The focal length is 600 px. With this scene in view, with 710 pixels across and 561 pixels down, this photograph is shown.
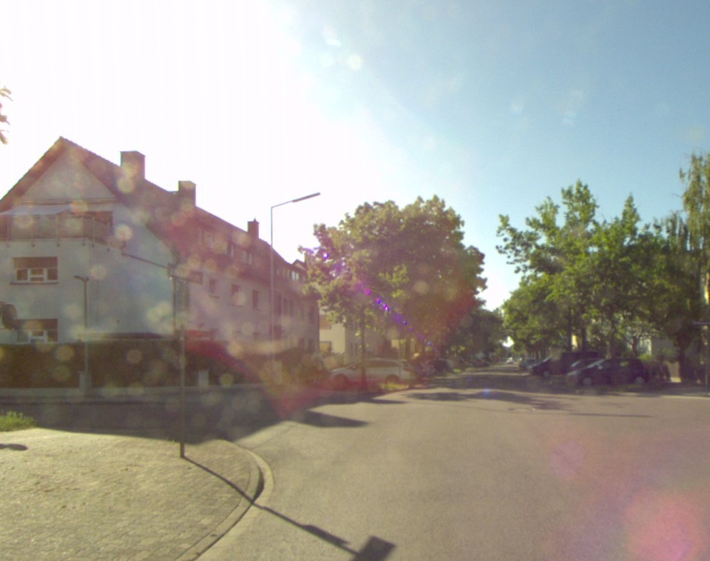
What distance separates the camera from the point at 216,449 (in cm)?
1055

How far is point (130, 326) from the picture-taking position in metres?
30.9

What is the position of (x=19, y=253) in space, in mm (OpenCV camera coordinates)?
(-14379, -944, 29601)

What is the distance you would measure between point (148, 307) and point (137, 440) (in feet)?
63.5

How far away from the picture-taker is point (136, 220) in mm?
31453

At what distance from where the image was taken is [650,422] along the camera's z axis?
12.9 metres

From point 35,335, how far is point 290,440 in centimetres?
2440

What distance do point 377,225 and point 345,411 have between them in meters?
25.3

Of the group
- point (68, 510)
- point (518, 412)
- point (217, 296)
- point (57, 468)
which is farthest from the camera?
point (217, 296)

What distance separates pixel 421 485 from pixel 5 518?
4422mm

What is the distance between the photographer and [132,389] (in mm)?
24676

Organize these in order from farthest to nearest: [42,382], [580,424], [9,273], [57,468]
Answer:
[9,273] → [42,382] → [580,424] → [57,468]

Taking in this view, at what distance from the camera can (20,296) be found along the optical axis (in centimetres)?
2937

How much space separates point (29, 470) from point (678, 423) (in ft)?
41.8

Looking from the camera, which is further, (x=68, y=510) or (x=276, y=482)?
(x=276, y=482)

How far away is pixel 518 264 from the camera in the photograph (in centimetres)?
3606

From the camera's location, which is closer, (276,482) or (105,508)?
(105,508)

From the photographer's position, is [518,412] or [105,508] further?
[518,412]

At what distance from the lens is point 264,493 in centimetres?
754

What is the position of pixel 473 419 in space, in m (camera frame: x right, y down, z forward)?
(3.09, 3.53, 14.65)

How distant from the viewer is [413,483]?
7.32 metres

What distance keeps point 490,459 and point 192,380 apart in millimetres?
18260

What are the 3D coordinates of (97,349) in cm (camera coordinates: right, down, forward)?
(-956, 281, 2464)
